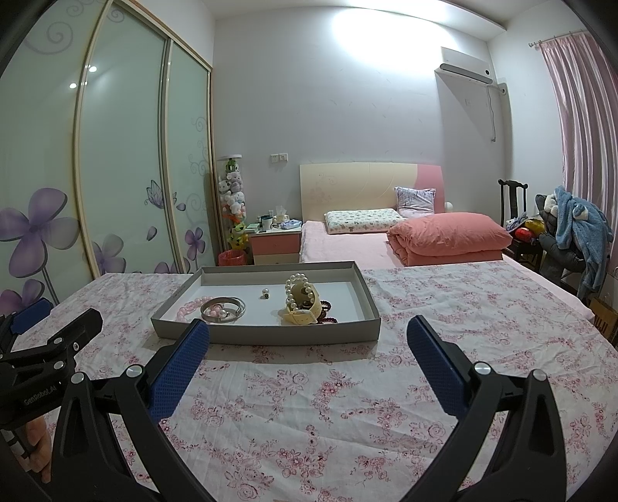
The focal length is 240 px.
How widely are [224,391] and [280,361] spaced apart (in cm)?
7.8

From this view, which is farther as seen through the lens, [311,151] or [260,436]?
[311,151]

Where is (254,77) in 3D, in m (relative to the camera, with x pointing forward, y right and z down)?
(1.901, -0.547, -1.757)

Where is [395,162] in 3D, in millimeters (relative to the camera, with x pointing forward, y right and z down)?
(2147, 859, -881)

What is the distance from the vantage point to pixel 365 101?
1973 millimetres

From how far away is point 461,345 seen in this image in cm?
24.5

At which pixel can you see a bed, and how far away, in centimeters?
(382, 241), 163.2 centimeters

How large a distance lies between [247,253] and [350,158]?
4.377 ft

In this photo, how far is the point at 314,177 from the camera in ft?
7.095

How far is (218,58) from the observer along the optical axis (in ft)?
5.933

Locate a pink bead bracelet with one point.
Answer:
[190, 306]

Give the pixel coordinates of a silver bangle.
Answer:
[223,308]

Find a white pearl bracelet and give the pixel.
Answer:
(297,287)

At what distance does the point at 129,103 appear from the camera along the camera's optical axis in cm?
89.8

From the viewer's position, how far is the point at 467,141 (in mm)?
2036

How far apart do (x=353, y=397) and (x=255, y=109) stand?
8.018ft

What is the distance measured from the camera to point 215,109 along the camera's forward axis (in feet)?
6.562

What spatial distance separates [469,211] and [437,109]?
3.959ft

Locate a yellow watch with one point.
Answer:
(304, 313)

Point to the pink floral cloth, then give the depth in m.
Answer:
[443, 308], 0.332 m

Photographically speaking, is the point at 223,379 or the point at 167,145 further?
the point at 167,145

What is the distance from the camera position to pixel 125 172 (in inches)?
39.25

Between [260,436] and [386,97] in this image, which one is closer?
[260,436]
